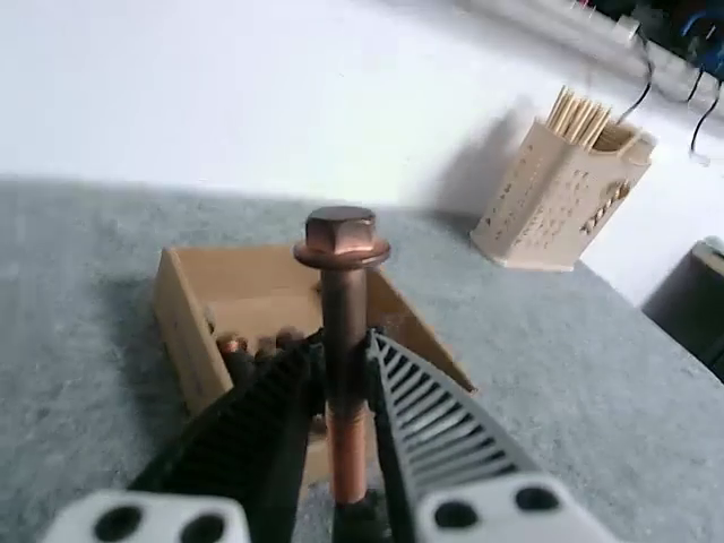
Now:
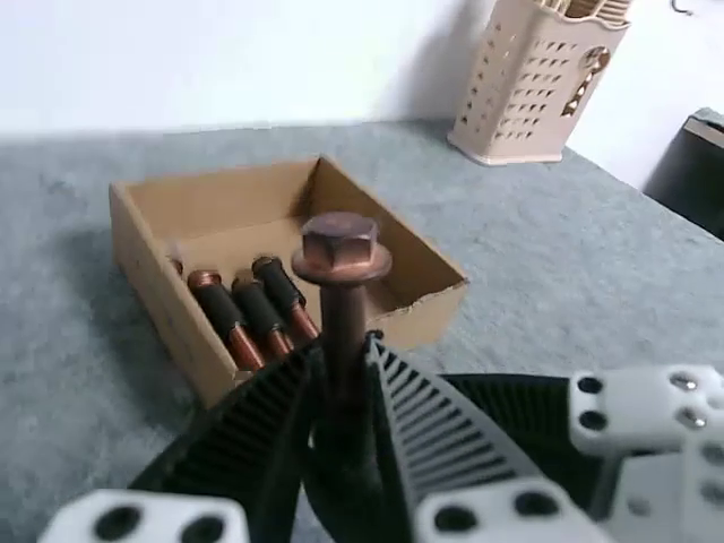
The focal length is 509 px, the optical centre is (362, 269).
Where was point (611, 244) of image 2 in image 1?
[611, 364]
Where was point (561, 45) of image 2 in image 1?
[586, 174]
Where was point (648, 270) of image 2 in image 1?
[644, 396]
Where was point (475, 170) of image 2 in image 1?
[492, 270]
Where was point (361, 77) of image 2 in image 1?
[397, 169]
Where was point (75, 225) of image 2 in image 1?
[120, 271]
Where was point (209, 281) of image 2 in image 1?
[236, 348]
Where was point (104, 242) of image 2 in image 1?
[144, 291]
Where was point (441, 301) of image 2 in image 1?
hidden
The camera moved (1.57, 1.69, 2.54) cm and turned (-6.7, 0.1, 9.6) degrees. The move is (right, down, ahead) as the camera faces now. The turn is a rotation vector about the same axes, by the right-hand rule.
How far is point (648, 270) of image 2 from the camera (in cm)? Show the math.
Same point in image 1: (644, 396)
Lens distortion: small
With the camera's turn undone = (644, 396) rotated by (6.7, -0.1, -9.6) degrees = (650, 287)
Shift in y = 287 - 270 = 17 px
Pixels from centre = 287 - 269 = 18 px
Depth = (focal length * move down - pixels from centre * move ahead) / shift = (509 * 1.69 - 18 * 2.54) / 17 = (860.21 - 45.72) / 17 = 814.49 / 17 = 47.9 cm
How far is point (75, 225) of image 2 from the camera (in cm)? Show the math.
Same point in image 1: (120, 271)
Lens distortion: small
With the camera's turn undone = (120, 271) rotated by (6.7, -0.1, -9.6) degrees = (117, 252)
Shift in x = 117 - 75 = 42 px
Pixels from centre = 117 - 362 = -245 px
Depth = (focal length * move right - pixels from centre * move ahead) / shift = (509 * 1.57 - (-245) * 2.54) / 42 = (799.13 - (-622.3)) / 42 = 1421.43 / 42 = 33.8 cm
